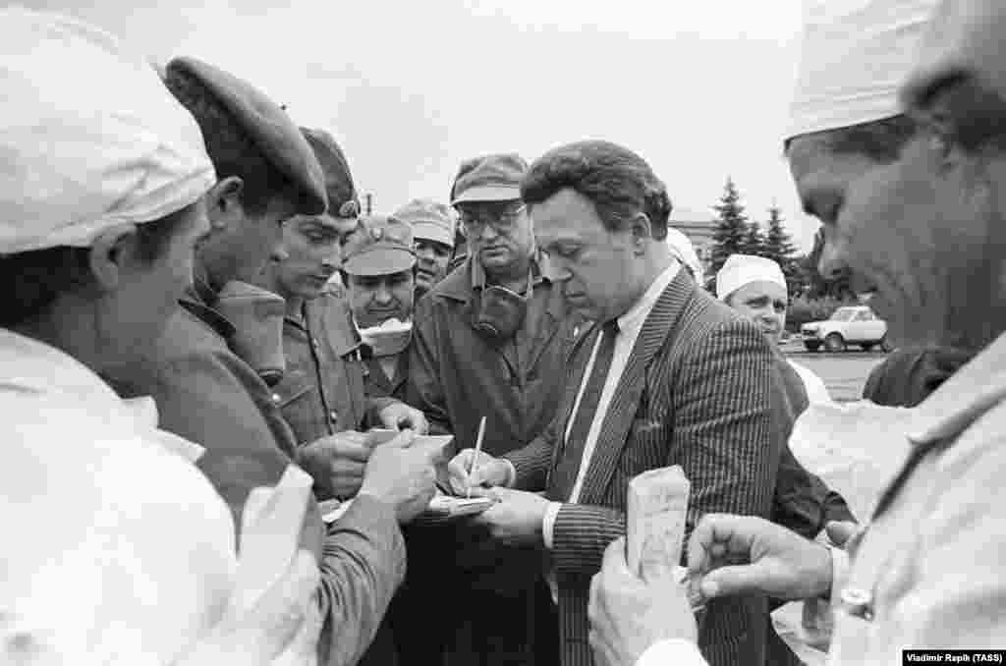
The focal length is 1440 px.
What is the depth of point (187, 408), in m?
1.59
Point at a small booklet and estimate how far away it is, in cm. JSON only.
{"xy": [453, 508], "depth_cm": 214.7}
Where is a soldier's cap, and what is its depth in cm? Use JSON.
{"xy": [263, 130], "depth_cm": 182.5}
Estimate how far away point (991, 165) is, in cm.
122.1
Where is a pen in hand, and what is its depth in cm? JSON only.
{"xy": [475, 455], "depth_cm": 233.4}
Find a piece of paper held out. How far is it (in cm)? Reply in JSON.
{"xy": [659, 528], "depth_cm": 158.3}
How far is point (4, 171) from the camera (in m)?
1.30
